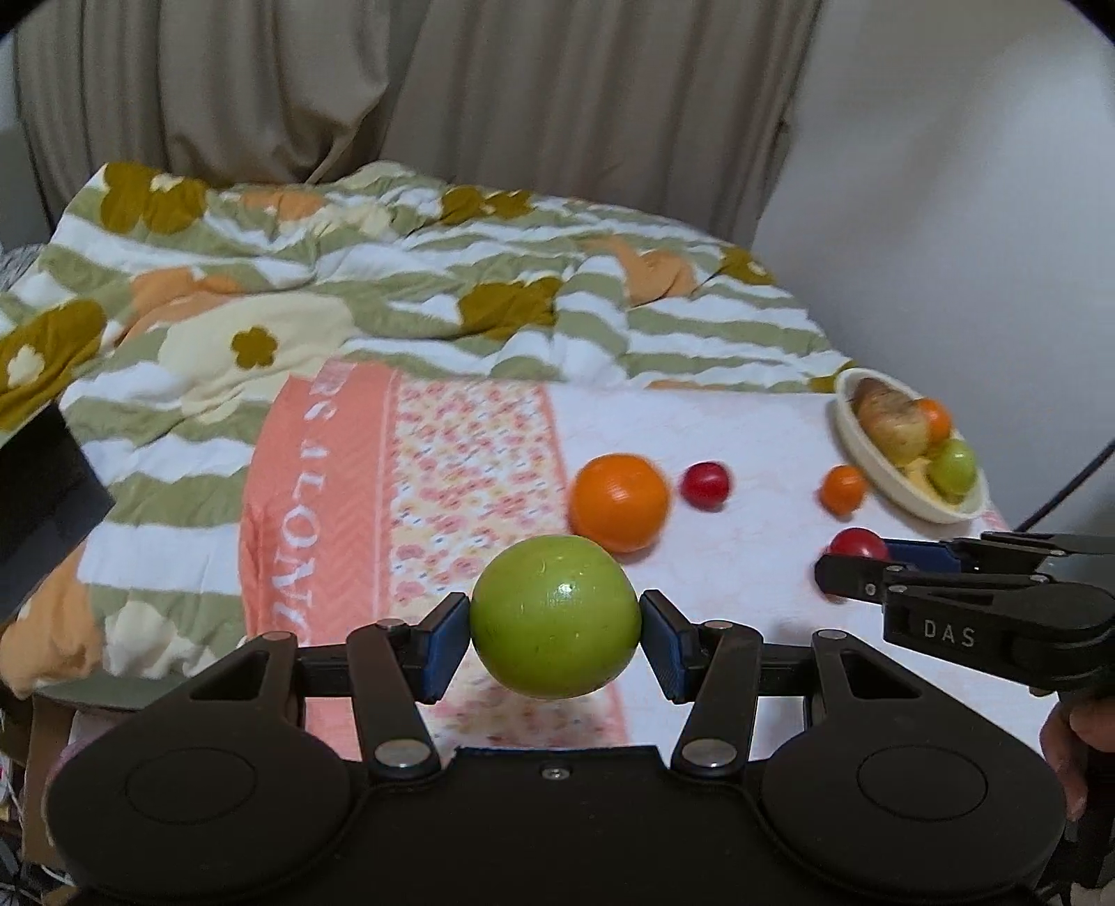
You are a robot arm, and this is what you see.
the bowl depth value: 38 centimeters
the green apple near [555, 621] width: 5 centimeters
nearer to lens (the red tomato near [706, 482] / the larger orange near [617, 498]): the larger orange
